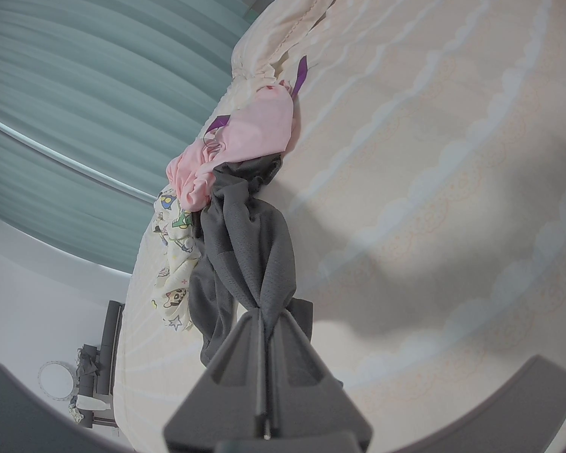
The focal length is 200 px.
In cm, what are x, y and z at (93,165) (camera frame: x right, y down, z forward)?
(-160.8, -49.8, 114.9)

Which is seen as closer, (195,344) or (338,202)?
(338,202)

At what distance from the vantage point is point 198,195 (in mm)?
253

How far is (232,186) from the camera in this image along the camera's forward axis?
0.192 m

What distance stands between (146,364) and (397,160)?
0.689m

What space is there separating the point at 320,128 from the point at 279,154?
2.44 inches

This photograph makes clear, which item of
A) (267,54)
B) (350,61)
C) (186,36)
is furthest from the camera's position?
(186,36)

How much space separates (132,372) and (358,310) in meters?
0.863

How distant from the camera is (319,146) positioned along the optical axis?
0.667 ft

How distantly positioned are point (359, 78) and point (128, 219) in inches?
90.07

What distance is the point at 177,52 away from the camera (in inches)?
33.80

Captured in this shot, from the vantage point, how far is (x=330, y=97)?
215mm

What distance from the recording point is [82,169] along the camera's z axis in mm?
1125

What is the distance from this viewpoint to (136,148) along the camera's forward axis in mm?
1219

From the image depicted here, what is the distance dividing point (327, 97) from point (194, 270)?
0.301 m

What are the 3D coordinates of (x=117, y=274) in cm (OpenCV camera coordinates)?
(-233.8, 74.1, 217.9)

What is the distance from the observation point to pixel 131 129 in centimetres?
110.4

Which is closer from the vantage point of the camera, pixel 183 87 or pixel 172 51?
pixel 172 51

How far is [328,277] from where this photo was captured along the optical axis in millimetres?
149

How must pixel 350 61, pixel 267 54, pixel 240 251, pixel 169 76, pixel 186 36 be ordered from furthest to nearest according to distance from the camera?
pixel 169 76 → pixel 186 36 → pixel 267 54 → pixel 350 61 → pixel 240 251

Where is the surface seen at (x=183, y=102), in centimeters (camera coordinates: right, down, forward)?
(-69.4, -88.0, 110.9)

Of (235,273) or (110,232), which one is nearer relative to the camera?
(235,273)

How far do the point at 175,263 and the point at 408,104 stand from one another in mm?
353
